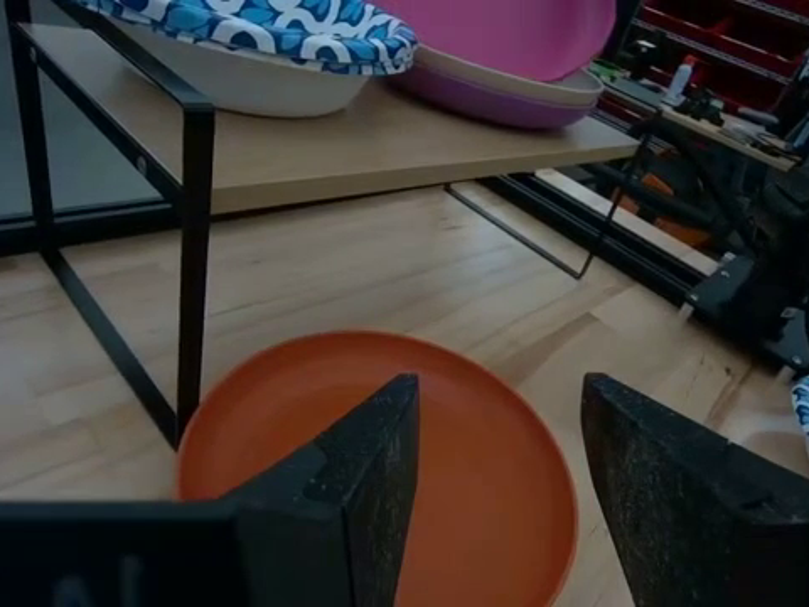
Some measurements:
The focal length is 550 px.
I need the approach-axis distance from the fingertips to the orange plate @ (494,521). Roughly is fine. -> Roughly 136 millimeters.
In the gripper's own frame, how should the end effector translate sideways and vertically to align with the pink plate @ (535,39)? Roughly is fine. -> 53 millimeters to the right; 113 millimeters up.
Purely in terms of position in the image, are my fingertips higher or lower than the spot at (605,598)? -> Higher.
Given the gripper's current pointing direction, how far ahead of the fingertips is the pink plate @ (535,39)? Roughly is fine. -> Roughly 418 millimeters.
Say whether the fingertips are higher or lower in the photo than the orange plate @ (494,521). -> Higher.
